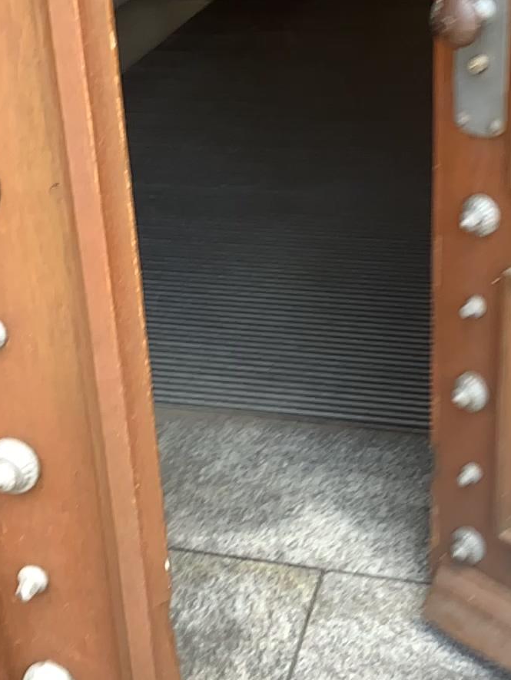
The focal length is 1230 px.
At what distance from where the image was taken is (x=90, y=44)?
3.26ft

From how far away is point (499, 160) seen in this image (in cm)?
172

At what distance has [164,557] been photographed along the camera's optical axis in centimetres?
232

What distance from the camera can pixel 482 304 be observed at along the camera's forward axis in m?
1.83

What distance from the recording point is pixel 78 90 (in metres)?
1.02

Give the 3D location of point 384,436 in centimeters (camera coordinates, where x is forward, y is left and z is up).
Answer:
(269, -28, -21)

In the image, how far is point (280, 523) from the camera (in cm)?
242

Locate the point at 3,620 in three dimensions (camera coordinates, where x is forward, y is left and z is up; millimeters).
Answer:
(1384, 281, -313)

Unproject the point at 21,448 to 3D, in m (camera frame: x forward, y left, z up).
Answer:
(1.26, 0.24, -0.11)

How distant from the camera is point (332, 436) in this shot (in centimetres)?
269

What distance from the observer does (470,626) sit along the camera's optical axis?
206cm

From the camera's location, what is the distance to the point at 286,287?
134 inches
